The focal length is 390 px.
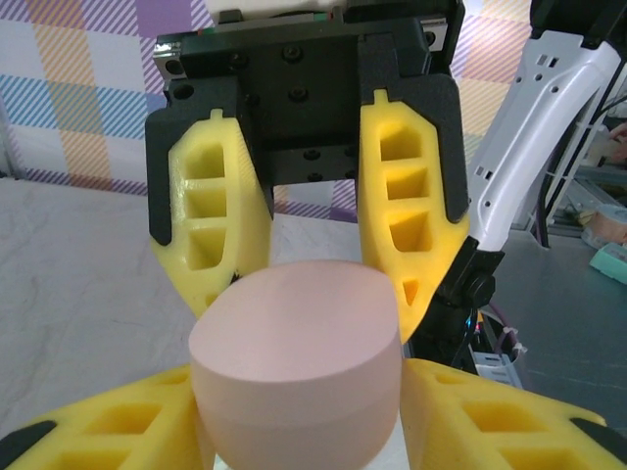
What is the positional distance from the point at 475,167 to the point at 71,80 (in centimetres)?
68.0

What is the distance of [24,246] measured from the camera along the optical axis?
21.12 inches

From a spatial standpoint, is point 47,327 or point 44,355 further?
point 47,327

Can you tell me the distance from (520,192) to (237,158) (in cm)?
34.1

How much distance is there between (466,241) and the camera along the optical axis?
0.374 metres

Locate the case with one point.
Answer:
(299, 362)

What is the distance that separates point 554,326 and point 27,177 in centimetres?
96.3

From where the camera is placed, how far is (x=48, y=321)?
431 mm

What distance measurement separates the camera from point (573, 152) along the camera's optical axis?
57.8 centimetres

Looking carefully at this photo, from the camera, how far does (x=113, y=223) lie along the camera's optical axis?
23.81 inches

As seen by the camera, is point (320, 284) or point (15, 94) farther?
point (15, 94)

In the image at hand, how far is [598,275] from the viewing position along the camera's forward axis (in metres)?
0.633

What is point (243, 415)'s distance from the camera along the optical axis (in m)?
0.062

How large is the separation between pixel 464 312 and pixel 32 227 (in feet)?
2.020

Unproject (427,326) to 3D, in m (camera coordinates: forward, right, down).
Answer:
(0.448, 0.140, 0.105)

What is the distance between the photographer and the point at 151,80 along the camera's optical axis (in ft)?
2.157

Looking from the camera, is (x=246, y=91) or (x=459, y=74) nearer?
(x=246, y=91)

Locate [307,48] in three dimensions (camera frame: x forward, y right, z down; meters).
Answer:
(0.110, 0.000, -0.054)
